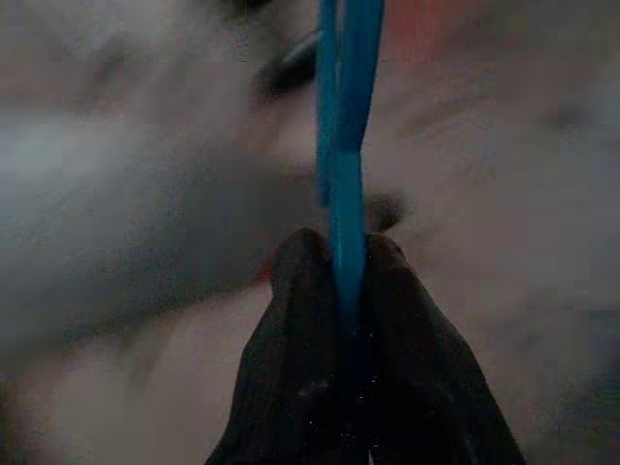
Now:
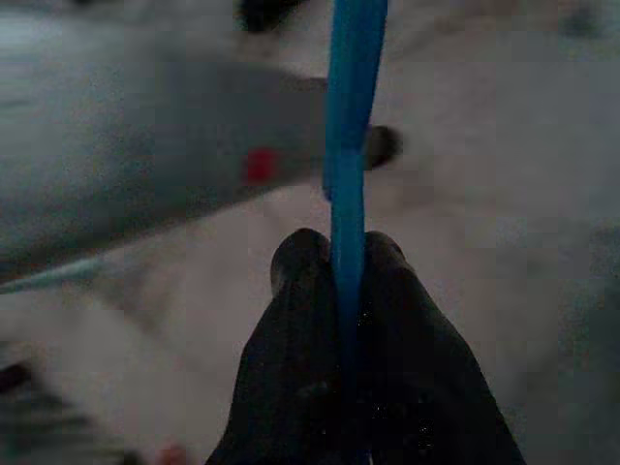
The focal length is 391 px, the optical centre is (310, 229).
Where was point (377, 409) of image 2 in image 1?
on the gripper
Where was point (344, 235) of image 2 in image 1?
on the gripper
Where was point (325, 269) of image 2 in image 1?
on the gripper
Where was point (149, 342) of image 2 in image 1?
[134, 412]
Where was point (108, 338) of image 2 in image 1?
[92, 406]
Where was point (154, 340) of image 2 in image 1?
[140, 410]
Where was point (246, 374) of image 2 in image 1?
on the gripper
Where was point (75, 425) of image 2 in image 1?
out of view
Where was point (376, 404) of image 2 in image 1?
on the gripper
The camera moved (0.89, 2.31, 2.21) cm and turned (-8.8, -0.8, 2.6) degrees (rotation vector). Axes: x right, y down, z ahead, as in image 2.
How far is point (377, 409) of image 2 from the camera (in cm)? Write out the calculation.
In image 1: it moves with the camera, so can't triangulate
Estimated depth ~ 6.3 cm
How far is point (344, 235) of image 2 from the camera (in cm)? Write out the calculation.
In image 1: it moves with the camera, so can't triangulate
Estimated depth ~ 7.4 cm
